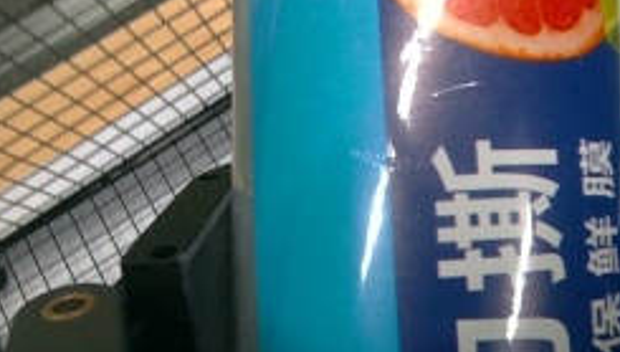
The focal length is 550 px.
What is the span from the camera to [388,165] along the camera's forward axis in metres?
0.067

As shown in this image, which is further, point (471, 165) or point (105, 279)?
point (105, 279)

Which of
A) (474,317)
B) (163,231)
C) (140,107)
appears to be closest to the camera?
(474,317)

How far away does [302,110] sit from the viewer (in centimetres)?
7.2

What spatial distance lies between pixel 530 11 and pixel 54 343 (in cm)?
7.2

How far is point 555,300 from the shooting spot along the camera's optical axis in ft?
0.210

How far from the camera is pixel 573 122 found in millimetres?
68

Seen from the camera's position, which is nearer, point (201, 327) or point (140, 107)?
point (201, 327)

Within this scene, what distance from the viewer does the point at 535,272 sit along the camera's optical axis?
0.064 metres

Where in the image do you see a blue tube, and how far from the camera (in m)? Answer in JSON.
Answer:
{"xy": [434, 216], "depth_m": 0.066}

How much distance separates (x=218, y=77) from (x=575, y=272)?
246mm

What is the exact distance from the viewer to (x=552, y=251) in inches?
2.55

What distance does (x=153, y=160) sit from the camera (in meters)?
0.302

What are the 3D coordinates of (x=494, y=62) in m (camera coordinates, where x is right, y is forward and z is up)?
(0.024, 0.068, 0.014)

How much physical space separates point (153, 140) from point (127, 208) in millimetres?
38

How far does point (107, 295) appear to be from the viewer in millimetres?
77

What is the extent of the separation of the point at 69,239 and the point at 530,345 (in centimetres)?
28.2

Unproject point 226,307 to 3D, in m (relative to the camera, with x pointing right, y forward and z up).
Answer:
(-0.013, 0.091, -0.022)
